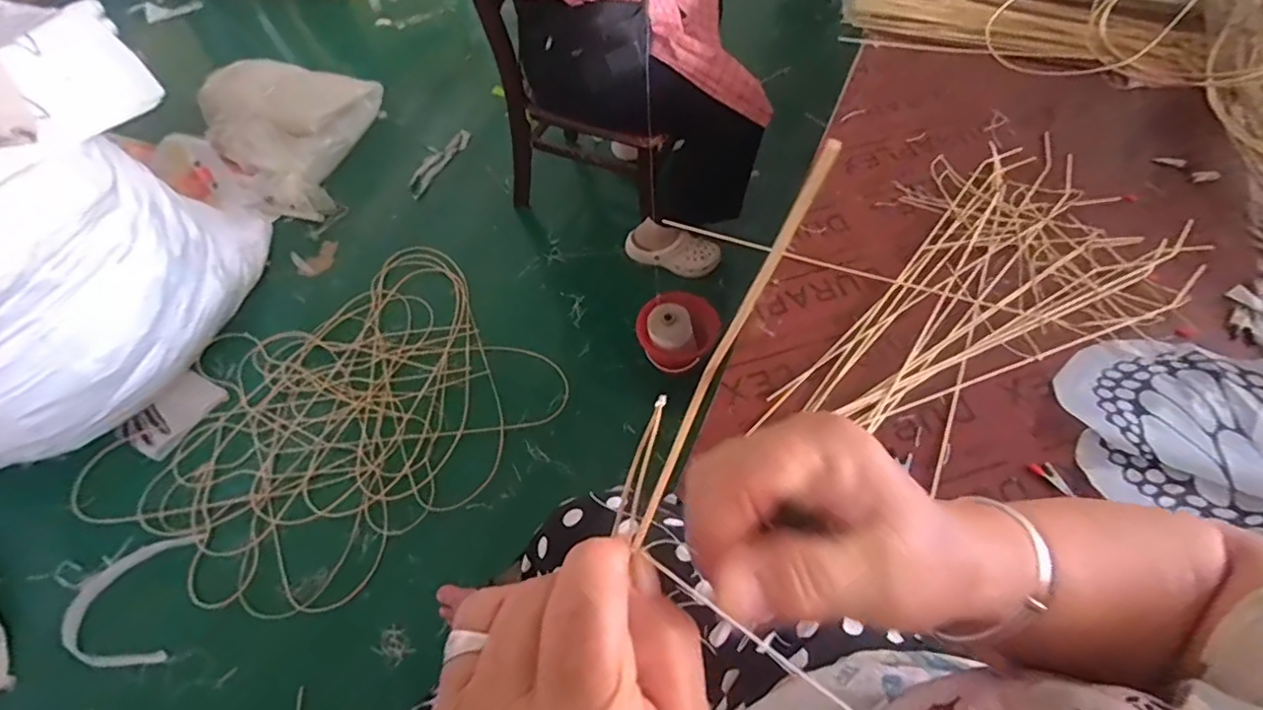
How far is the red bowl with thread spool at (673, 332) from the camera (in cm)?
145.2
